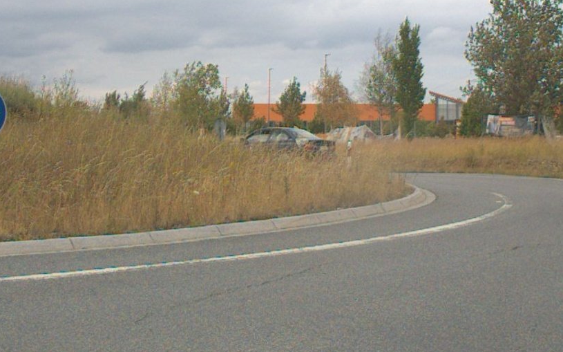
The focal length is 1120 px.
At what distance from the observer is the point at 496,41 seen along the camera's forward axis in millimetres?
50923

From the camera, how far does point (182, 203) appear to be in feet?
45.8

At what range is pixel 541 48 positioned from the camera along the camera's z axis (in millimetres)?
50788

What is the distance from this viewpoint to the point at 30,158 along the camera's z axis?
15.8 metres

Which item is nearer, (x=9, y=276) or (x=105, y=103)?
(x=9, y=276)

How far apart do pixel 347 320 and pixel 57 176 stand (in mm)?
8282

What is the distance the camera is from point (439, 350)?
22.8ft

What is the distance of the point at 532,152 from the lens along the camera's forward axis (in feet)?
132

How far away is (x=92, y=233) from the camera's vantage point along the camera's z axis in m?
12.1

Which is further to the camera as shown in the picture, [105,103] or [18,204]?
[105,103]

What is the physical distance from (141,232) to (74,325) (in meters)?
4.62

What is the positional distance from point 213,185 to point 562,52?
38844mm

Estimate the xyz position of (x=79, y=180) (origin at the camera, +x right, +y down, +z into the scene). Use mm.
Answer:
(-2795, 58, 15378)

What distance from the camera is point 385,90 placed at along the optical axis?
6767 centimetres

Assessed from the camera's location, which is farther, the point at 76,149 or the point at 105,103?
the point at 105,103

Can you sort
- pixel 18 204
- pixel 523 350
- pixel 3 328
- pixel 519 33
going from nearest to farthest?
pixel 523 350, pixel 3 328, pixel 18 204, pixel 519 33

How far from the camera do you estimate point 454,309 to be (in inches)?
327

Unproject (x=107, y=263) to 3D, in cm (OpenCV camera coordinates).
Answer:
(-162, 77, 1038)

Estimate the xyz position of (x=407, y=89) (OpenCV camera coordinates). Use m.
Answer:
(6.74, -4.37, 59.44)

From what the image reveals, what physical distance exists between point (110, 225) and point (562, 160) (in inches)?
1157

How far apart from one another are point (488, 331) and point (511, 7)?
1852 inches

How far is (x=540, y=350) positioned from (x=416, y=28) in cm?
5394

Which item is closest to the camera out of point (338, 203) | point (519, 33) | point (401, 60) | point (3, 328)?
point (3, 328)
